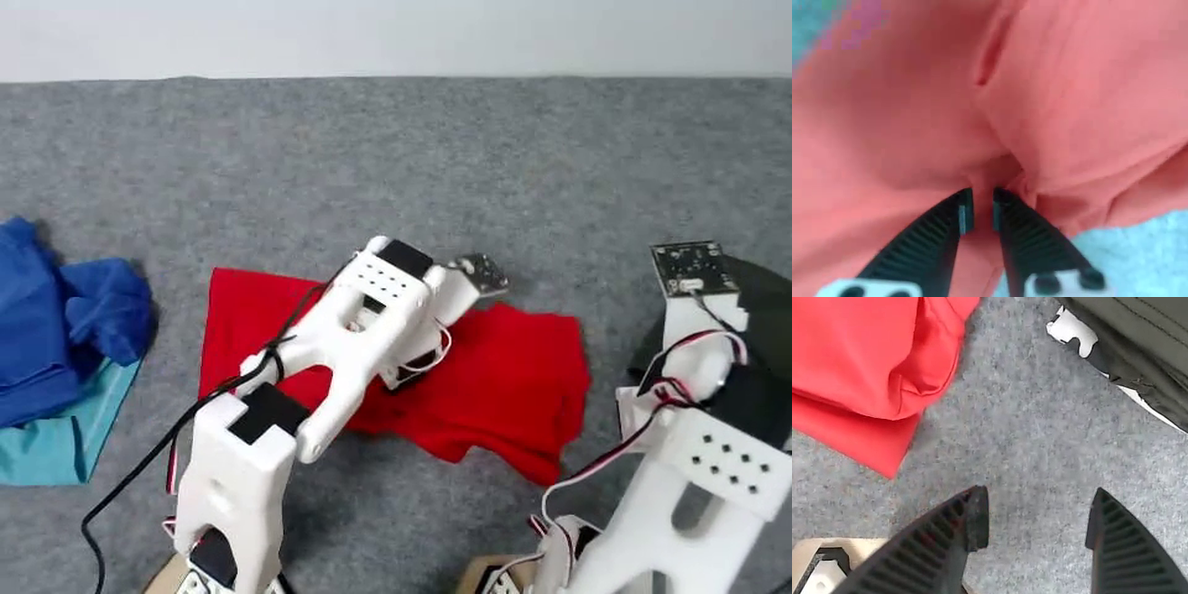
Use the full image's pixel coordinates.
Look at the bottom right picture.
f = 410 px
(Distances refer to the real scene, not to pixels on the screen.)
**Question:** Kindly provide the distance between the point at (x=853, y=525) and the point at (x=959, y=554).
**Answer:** Around 147 millimetres

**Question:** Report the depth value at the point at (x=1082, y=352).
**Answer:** Around 210 millimetres

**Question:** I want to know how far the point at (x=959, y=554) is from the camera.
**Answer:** Around 114 millimetres

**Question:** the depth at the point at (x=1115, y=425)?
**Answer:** Around 235 millimetres

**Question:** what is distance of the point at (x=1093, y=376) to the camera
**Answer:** Around 226 millimetres

